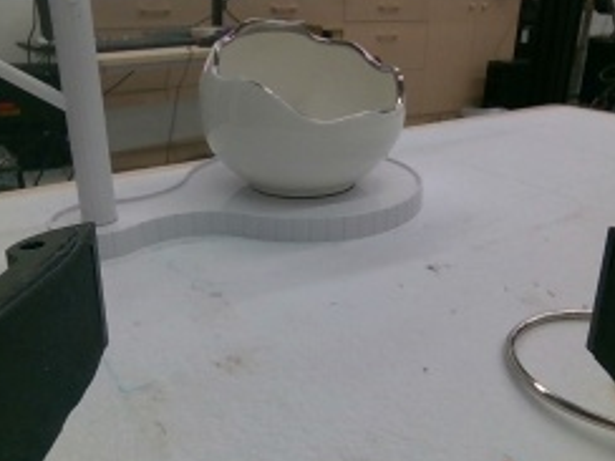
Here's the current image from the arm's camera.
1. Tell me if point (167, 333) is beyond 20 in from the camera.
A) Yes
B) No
B
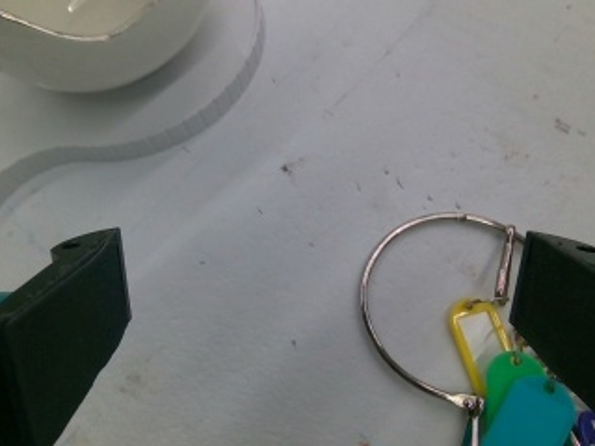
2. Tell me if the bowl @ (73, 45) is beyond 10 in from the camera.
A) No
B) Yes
A
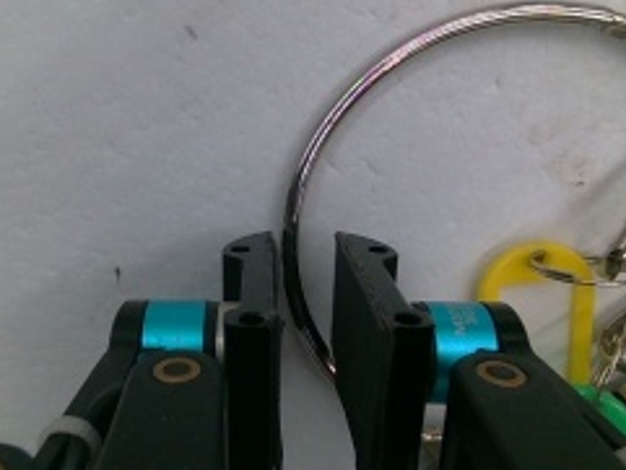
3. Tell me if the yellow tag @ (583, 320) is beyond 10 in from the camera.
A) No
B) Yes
A
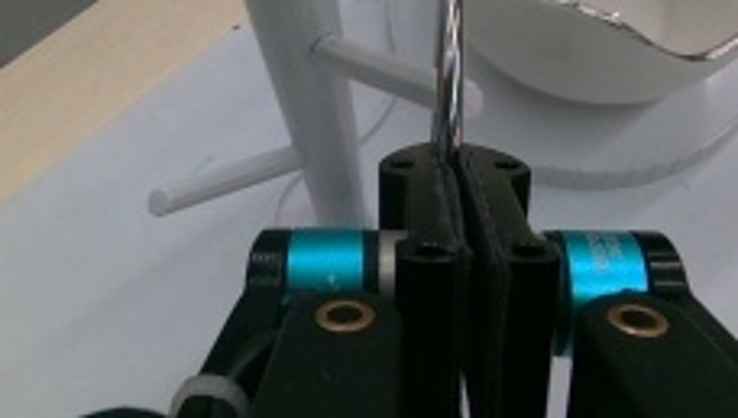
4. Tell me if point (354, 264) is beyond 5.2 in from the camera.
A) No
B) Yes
A
